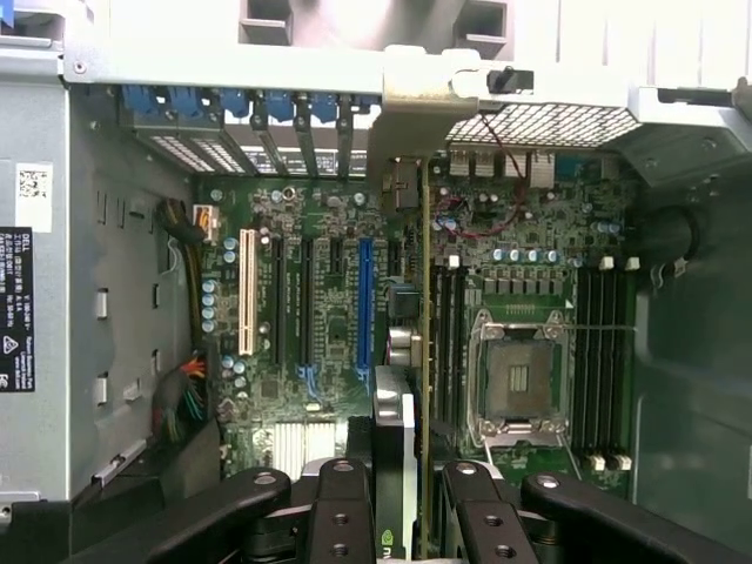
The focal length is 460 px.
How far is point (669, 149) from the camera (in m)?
0.256
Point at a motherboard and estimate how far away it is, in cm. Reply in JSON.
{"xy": [307, 259], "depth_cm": 32.7}
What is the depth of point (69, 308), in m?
0.181
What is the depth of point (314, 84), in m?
0.179
